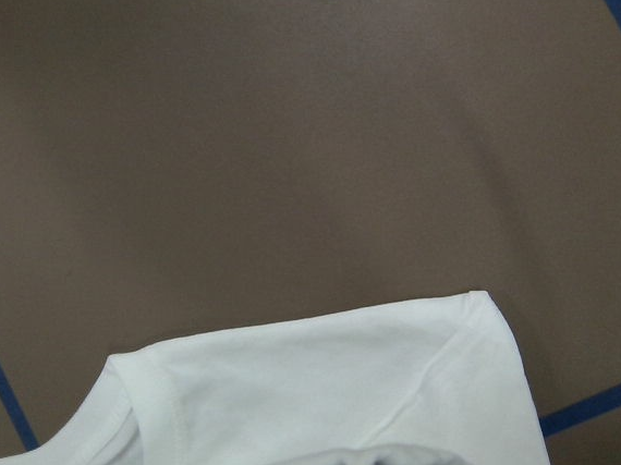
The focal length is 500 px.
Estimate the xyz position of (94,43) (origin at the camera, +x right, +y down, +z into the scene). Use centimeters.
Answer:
(-12.4, -10.9, 28.8)

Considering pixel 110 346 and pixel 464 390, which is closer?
pixel 464 390

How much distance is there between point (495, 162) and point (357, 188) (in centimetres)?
6.9

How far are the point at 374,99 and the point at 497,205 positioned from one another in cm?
8.2

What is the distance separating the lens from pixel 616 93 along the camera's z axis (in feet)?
0.78

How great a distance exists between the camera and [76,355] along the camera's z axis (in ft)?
0.97

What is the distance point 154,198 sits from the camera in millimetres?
284

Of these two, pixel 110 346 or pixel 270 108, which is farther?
pixel 110 346

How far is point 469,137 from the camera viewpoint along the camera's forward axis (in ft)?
0.83

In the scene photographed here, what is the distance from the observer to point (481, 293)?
249 millimetres

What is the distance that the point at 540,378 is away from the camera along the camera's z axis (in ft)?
0.82

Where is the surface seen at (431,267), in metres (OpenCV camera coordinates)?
(0.062, 0.018, 0.257)

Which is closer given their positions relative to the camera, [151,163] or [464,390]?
[464,390]

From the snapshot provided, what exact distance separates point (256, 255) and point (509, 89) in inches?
6.07

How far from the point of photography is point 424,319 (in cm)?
25.5

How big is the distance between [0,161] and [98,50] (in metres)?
0.09

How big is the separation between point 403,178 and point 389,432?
13.2 cm

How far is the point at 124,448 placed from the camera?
0.949ft

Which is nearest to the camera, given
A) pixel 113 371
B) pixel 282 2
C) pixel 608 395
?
pixel 608 395

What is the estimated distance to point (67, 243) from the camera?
0.29m

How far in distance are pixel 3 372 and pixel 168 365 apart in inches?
4.26

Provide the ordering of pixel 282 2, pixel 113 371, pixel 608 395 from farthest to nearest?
1. pixel 113 371
2. pixel 282 2
3. pixel 608 395

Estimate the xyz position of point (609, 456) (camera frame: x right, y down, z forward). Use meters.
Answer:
(0.146, 0.109, 0.244)
